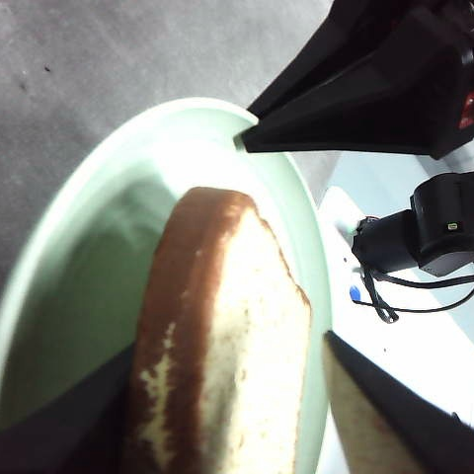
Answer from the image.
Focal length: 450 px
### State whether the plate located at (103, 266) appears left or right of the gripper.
With respect to the fingers, the plate located at (103, 266) is located on the left.

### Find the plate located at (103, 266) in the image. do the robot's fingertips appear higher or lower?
In the image, the robot's fingertips appear lower than the plate located at (103, 266).

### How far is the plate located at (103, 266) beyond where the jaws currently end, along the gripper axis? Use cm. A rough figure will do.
Projected onto the approach axis, the distance from the fingertips to the plate located at (103, 266) comes to 2 cm.

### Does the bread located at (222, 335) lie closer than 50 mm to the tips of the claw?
Yes.

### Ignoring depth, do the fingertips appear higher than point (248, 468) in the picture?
Yes.

